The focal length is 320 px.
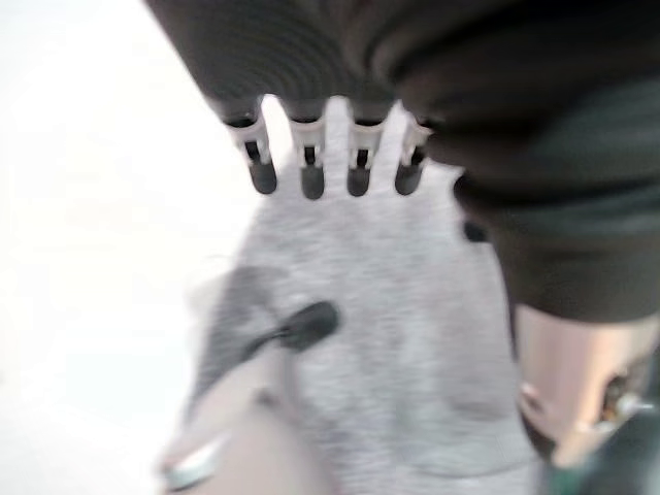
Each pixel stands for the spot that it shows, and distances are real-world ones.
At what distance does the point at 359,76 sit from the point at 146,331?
659mm

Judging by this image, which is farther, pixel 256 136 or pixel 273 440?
pixel 273 440

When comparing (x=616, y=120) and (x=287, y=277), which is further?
(x=287, y=277)

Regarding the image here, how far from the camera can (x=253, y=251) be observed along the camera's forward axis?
626mm

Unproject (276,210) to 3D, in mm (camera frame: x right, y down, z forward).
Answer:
(-122, -112, 640)

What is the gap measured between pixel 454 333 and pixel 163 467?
0.561 m

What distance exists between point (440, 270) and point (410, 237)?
3.56 inches

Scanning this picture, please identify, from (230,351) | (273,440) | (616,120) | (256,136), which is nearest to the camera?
(616,120)

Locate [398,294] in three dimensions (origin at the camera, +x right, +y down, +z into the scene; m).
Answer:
(0.120, 0.055, 0.639)

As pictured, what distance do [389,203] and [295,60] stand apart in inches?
24.22

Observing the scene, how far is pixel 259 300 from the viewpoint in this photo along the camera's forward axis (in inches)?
24.24

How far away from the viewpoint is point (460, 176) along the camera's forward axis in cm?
6.2

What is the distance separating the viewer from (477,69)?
4.5 cm

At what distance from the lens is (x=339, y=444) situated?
0.601 m

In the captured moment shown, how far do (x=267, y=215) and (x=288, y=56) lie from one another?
0.593 metres

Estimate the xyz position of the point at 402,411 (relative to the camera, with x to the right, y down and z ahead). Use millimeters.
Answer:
(123, 276, 614)

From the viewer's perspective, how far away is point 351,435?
1.977 feet

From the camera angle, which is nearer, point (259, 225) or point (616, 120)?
point (616, 120)

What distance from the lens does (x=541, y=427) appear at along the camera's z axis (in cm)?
6.3

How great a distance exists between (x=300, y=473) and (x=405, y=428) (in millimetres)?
481

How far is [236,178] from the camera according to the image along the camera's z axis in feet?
2.101

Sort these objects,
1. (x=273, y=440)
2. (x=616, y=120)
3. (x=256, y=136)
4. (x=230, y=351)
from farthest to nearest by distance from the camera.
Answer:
(x=230, y=351)
(x=273, y=440)
(x=256, y=136)
(x=616, y=120)

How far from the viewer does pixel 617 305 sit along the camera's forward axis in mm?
50
